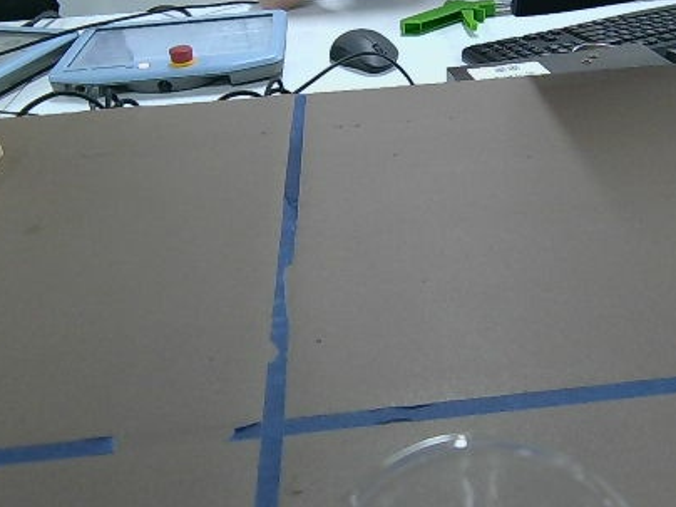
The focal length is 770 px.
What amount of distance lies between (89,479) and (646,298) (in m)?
0.290

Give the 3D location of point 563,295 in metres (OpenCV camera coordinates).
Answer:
(0.124, 0.023, 0.421)

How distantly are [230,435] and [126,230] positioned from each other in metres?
0.210

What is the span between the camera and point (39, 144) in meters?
0.646

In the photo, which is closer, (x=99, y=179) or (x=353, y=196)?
(x=353, y=196)

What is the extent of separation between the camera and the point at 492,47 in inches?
39.39

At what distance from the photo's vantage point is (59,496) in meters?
0.343

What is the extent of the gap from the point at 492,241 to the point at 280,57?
611 mm

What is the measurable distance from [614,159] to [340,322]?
0.837 feet

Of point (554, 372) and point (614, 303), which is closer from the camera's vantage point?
point (554, 372)

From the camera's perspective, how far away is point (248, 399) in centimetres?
37.9

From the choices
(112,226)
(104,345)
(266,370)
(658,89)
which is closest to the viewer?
(266,370)

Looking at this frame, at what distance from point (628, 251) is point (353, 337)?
0.175 meters

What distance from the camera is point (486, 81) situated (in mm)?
684

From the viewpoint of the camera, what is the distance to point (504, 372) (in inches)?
14.79

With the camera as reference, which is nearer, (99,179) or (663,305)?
(663,305)

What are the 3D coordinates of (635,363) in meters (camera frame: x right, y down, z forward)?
(0.145, 0.054, 0.370)

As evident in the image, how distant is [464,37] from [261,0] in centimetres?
38.0

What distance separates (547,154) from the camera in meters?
0.559

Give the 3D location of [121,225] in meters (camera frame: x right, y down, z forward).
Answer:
(-0.143, -0.019, 0.528)

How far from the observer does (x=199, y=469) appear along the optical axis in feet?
1.136

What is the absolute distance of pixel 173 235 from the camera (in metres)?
0.512

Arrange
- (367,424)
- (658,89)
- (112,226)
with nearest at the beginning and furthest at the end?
1. (367,424)
2. (112,226)
3. (658,89)
